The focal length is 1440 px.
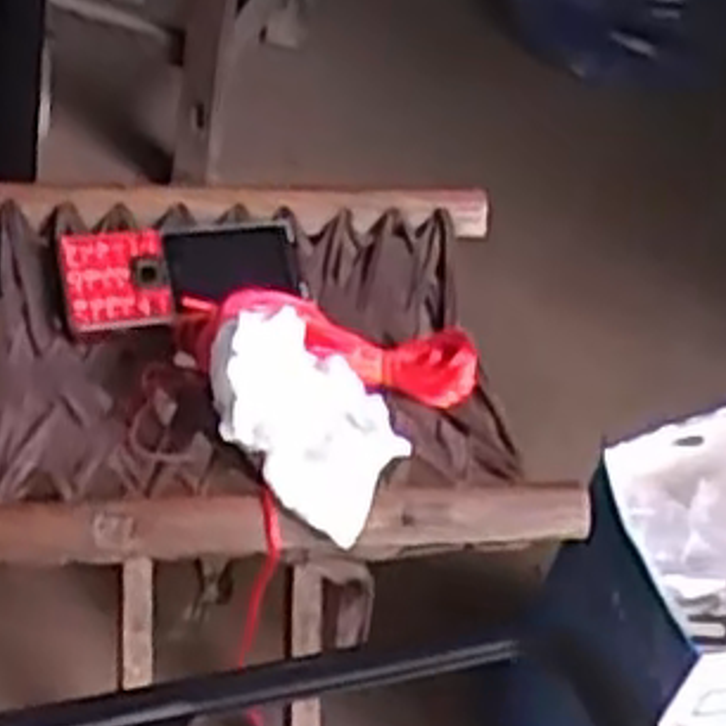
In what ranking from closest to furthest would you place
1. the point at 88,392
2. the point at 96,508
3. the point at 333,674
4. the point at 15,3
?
the point at 333,674, the point at 96,508, the point at 88,392, the point at 15,3

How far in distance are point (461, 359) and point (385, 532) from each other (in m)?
0.110

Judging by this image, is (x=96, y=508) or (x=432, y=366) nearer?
(x=96, y=508)

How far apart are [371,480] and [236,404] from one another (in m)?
0.071

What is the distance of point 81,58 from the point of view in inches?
51.45

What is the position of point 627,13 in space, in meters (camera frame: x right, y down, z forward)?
(0.264, -0.352, 1.486)

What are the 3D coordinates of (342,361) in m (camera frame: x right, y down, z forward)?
(-0.010, -0.001, 0.715)

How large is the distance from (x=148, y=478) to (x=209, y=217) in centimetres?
18.3

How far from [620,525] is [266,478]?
18.0 centimetres

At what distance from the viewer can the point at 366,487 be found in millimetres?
650

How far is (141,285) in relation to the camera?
724 mm

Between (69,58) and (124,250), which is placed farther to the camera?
(69,58)

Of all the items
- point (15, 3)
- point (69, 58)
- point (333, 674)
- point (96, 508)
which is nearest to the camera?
point (333, 674)

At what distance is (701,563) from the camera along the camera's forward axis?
71.8 cm

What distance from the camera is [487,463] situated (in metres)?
0.698

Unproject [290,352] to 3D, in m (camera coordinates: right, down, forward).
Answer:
(-0.036, -0.005, 0.705)

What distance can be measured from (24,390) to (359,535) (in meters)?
0.178

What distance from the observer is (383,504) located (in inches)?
25.83

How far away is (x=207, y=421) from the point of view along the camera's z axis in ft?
2.278

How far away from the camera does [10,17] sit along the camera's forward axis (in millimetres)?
1040

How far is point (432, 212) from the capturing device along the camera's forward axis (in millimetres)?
818

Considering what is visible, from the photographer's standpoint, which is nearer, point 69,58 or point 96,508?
point 96,508

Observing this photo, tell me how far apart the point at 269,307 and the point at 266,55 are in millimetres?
886
